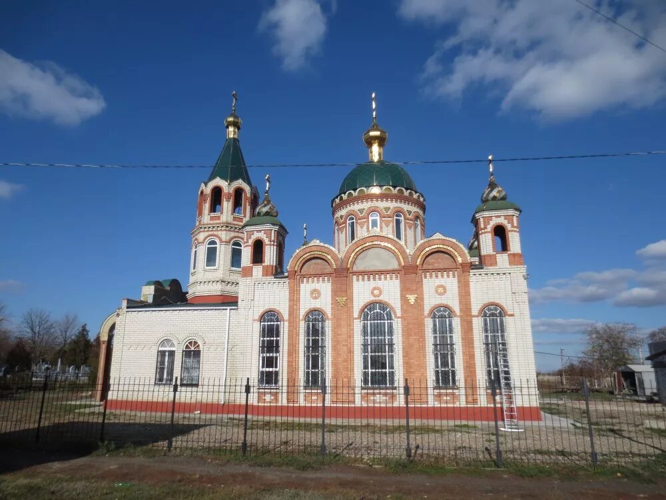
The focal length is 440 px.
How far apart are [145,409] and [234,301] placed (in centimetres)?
681

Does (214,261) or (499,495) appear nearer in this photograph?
(499,495)

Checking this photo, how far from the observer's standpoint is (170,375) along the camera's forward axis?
22.5 m

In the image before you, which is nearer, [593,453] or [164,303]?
[593,453]

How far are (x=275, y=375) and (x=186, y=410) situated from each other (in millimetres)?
4672

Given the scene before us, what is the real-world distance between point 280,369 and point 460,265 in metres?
9.83

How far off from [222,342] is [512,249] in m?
14.8

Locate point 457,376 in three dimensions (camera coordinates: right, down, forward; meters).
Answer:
(5.52, 5.61, 19.64)

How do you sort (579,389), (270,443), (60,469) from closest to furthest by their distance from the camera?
(60,469) → (270,443) → (579,389)

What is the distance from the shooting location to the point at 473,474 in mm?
9758

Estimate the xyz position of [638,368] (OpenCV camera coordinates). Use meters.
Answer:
(26.44, 10.24, 38.28)

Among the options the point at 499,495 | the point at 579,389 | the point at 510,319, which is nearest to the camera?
the point at 499,495

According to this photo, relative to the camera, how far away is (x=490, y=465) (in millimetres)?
10461

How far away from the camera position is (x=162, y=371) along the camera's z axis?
891 inches

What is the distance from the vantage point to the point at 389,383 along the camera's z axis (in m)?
20.1

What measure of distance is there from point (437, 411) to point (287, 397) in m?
6.80

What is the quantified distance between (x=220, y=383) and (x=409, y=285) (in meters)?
10.3

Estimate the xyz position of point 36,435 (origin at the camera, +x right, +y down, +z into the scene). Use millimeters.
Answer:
(-8742, 5458, 13055)

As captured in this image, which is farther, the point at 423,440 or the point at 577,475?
the point at 423,440

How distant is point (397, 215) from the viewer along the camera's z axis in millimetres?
26406

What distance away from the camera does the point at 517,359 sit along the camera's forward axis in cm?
1933

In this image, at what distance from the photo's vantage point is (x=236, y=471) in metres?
10.1

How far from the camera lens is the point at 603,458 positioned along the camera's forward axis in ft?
37.5
